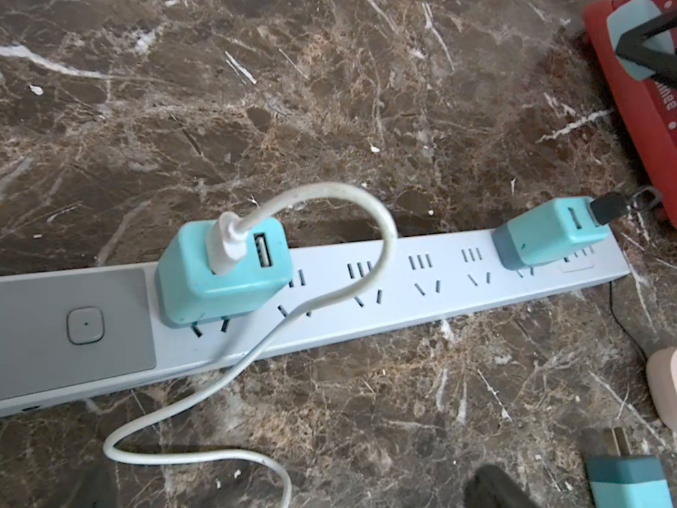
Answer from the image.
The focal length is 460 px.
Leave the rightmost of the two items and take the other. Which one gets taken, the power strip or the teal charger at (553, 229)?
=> the power strip
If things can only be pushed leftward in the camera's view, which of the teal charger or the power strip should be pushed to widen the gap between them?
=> the power strip
